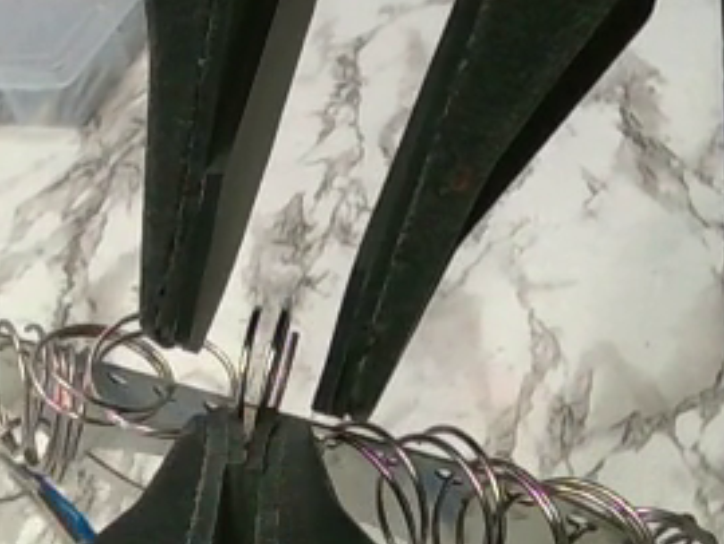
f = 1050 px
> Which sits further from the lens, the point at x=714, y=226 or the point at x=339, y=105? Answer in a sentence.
That's the point at x=339, y=105.
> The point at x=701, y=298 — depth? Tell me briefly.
450 millimeters, roughly.
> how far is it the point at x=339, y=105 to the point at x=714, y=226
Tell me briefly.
219 millimeters or so.
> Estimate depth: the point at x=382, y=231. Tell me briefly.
Depth: 124 millimeters.
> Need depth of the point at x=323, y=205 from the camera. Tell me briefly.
Depth: 536 millimeters.
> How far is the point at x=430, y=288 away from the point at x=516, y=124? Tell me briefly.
Just about 23 millimeters.
